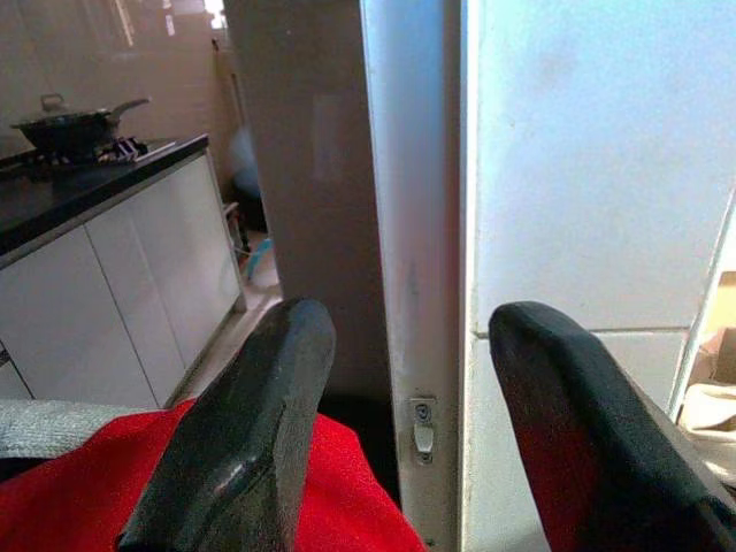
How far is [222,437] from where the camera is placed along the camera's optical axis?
61 millimetres

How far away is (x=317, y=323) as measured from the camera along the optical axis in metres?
0.091

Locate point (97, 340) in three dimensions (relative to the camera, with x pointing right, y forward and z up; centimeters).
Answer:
(-53.2, 89.9, -12.6)

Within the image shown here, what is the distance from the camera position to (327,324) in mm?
97

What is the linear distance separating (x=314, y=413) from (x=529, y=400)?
38mm

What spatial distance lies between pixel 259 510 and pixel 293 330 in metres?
0.031

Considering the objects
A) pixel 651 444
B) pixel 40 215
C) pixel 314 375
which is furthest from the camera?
pixel 40 215

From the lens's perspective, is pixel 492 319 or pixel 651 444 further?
pixel 492 319

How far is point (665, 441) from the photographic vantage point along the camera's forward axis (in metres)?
0.060

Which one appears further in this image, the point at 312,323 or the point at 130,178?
the point at 130,178

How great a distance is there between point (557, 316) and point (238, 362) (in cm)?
5.9

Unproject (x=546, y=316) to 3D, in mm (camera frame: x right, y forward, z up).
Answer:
(33, 89, -8)

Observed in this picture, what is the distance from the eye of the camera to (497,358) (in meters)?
0.100

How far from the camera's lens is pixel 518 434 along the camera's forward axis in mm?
88

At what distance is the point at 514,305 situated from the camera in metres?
0.099

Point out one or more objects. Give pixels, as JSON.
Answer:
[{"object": "white wall", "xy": [598, 161]}]

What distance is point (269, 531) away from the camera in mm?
62

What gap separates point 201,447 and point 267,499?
0.011 m
